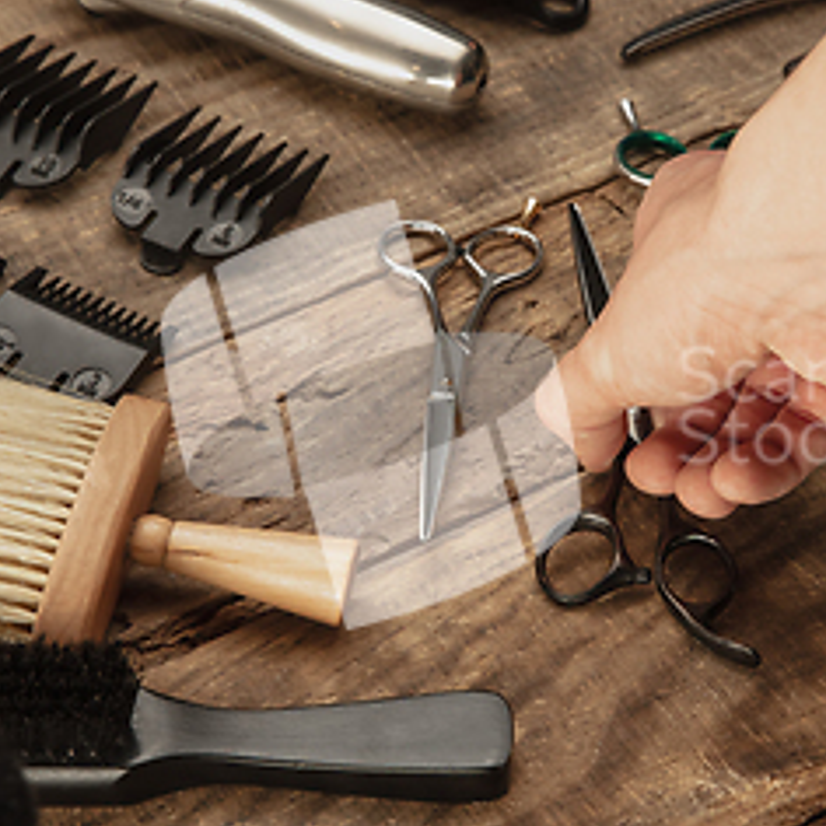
- Give me the depth of the black clipper guard comb at 33,120. In m, please. No need to be exact.
- 0.54m
- Can you tell how far the scissors at 673,523 is from the camera in m? No need to be exact.
- 0.48m
- Which is closer to the camera if you compare the neck duster brush at 8,512 and the silver hair clipper at 264,8?
- the neck duster brush
- I want to know how far the black paddle brush at 222,743 is from the camera. In m, please. No need to be exact.
- 0.42m
